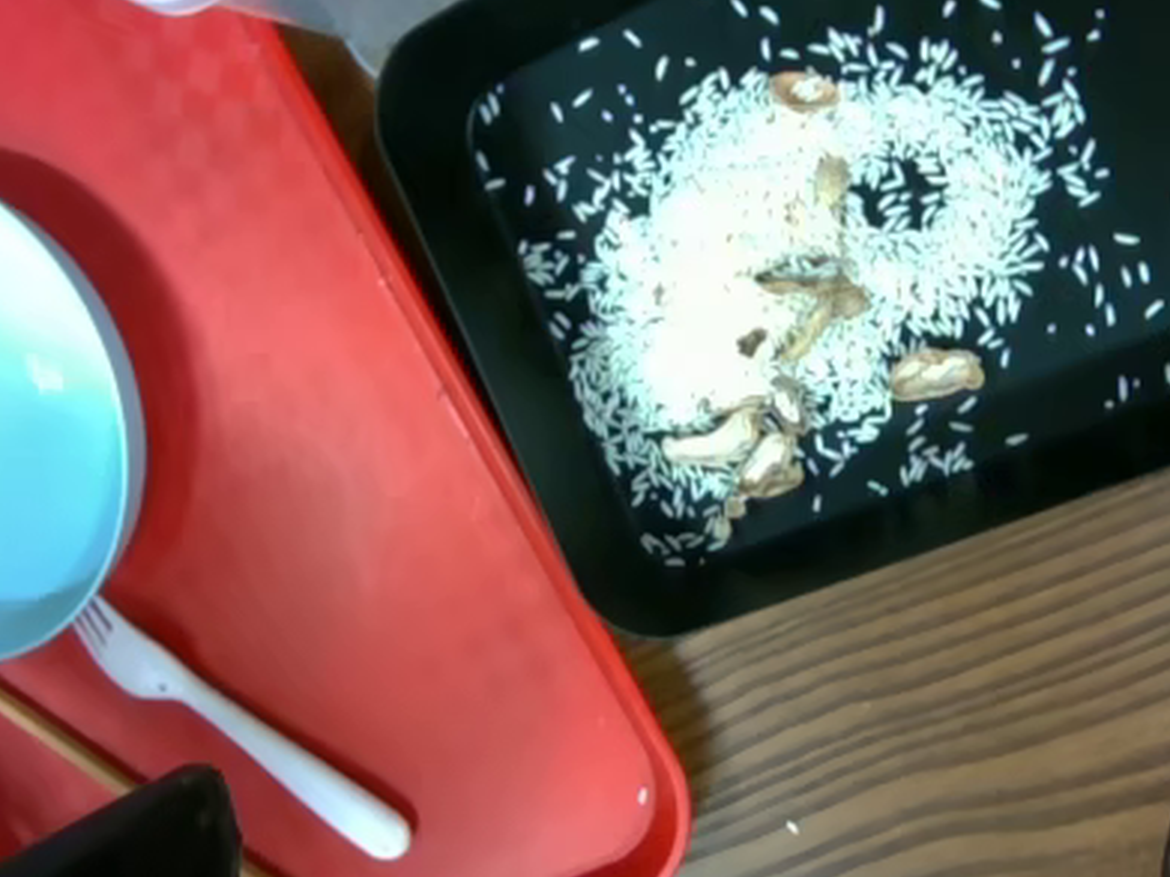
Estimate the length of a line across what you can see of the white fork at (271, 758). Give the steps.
Physical size: about 15.2 cm
Edge pixels: (79, 620), (402, 852)
Size in the image = sqrt((402 - 79)^2 + (852 - 620)^2) = 398 px
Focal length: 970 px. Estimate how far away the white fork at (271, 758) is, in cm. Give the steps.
Distance from the camera = focal length * physical size / size in the image = 970 * 15.2 / 398 = 37.0 cm
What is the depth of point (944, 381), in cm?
29.1
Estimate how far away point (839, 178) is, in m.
0.29
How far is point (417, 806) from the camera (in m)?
0.36
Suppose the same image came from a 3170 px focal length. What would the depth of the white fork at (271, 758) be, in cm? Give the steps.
Distance from the camera = focal length * physical size / size in the image = 3170 * 15.2 / 398 = 121.1 cm
